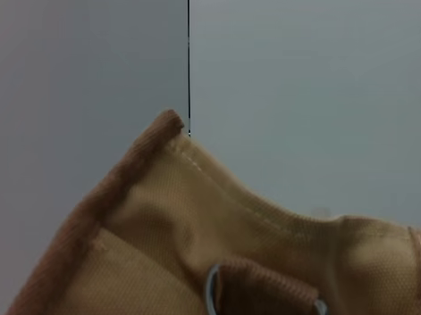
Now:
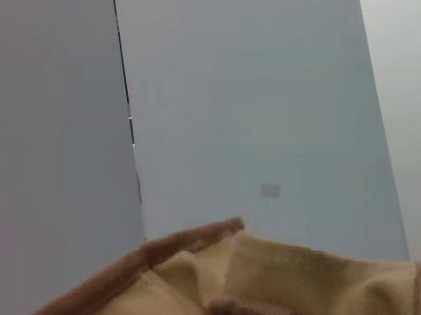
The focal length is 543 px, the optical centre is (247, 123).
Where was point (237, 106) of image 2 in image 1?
[292, 120]
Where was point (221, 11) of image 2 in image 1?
[287, 24]
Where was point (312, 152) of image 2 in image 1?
[365, 175]
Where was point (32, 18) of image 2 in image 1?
[105, 12]
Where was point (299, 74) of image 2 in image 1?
[360, 95]
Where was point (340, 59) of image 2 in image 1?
[404, 84]
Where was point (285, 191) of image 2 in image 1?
[332, 212]
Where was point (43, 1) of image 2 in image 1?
out of view
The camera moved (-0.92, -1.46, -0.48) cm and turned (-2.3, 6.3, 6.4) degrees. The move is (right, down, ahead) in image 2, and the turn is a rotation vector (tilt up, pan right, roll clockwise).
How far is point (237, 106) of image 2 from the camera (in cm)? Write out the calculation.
Match in image 1: (292, 120)
Lens distortion: small
With the camera's turn undone = (292, 120) rotated by (2.3, -6.3, -6.4) degrees = (230, 97)
Disparity in y = 97 - 106 = -9 px, too small to triangulate
Estimated depth: about 86.5 cm
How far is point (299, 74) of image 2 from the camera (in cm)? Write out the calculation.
Match in image 1: (360, 95)
Lens distortion: small
With the camera's turn undone = (360, 95) rotated by (2.3, -6.3, -6.4) degrees = (294, 65)
Disparity in y = 65 - 74 = -9 px, too small to triangulate
Estimated depth: about 90.8 cm
